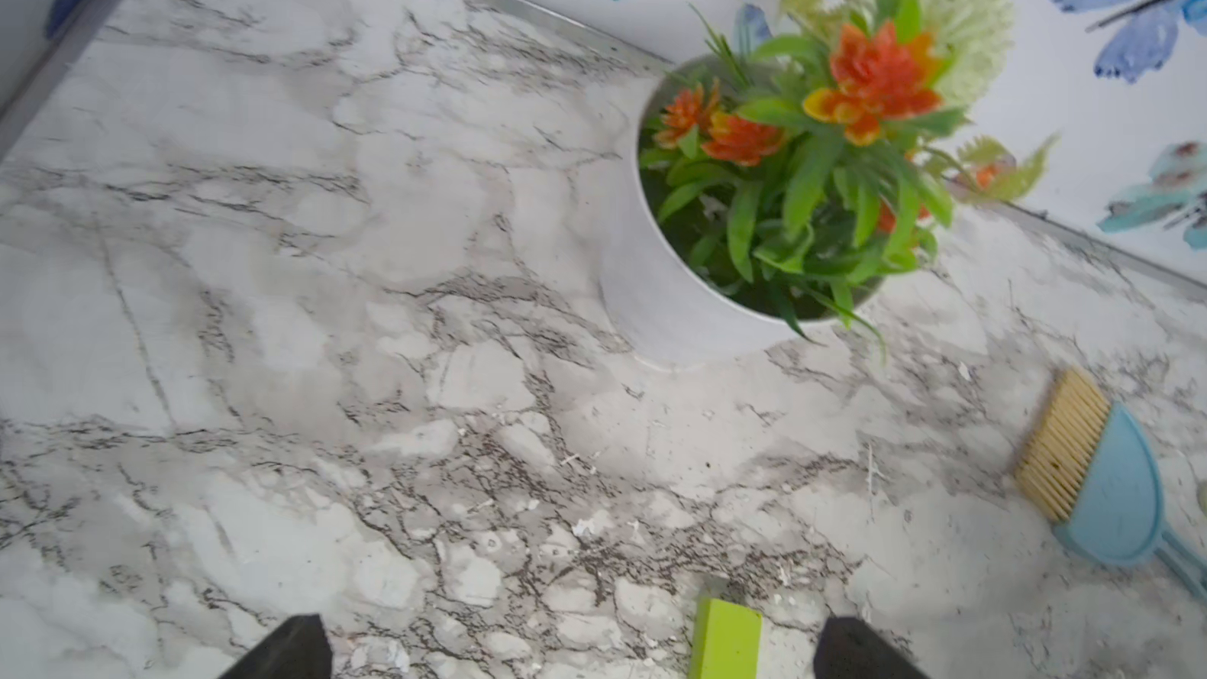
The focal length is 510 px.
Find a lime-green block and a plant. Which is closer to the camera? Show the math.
Lime-green block: at (726, 625), depth ~ 26.6 cm
Plant: at (833, 113), depth ~ 13.9 cm
Depths: 13.9 < 26.6
Closer: plant
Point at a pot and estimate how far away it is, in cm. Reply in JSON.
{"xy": [680, 323], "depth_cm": 23.4}
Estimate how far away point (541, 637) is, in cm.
25.9
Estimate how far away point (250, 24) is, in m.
0.32
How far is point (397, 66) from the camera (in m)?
0.34
